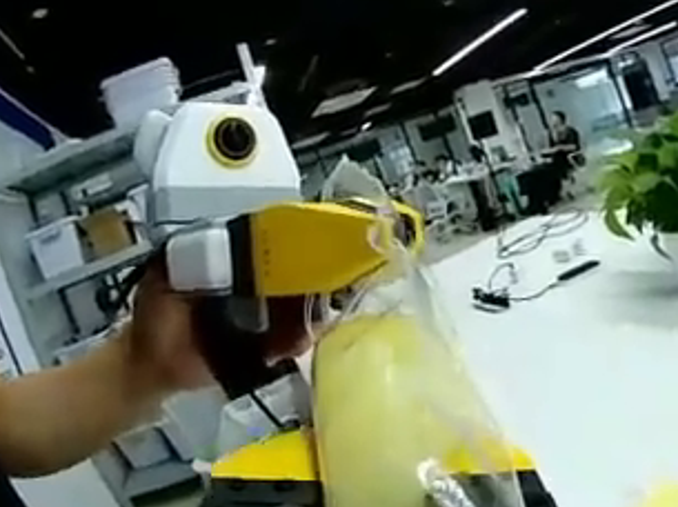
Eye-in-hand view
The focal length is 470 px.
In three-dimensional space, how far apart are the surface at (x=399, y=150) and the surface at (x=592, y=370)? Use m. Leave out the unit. 5.25
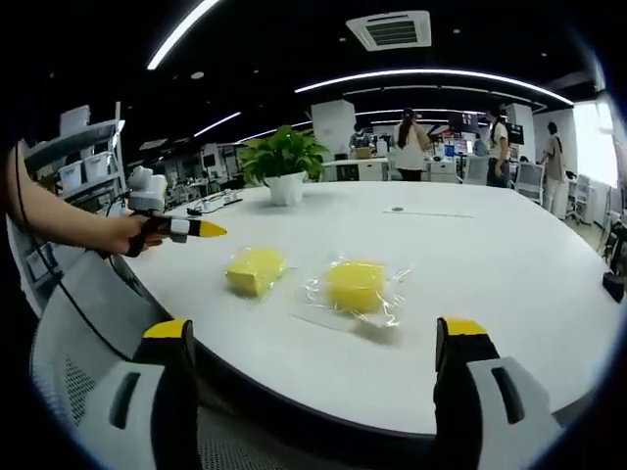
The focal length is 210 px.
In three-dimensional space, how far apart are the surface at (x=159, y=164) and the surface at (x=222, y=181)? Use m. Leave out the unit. 2.08
